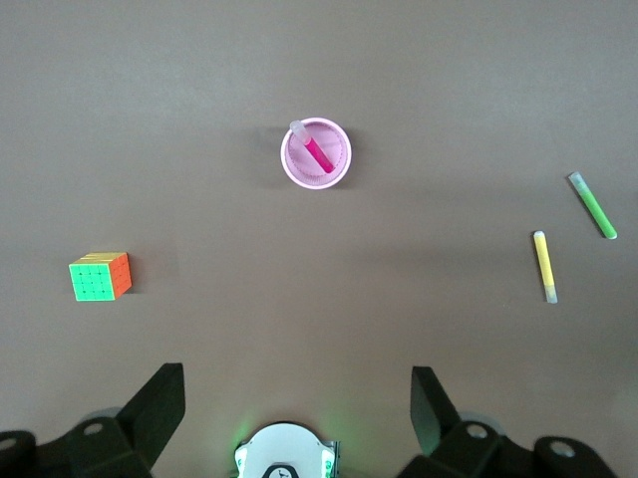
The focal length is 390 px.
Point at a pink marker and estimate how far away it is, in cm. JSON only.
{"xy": [297, 128], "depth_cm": 47.4}
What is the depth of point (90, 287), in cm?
57.2
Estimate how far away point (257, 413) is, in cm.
70.7
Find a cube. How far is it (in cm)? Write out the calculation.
Pixel: (101, 276)
Opposite edges: (98, 253), (102, 300)
Span in pixels = √((102 - 98)² + (300 - 253)²) = 47 px
True span ≈ 7.4 cm
Distance from the camera = focal length × true span / span in pixels = 390 × 7.4 / 47 = 61.4 cm
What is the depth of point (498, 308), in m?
0.660
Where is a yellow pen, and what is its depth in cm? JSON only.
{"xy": [539, 236], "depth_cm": 61.9}
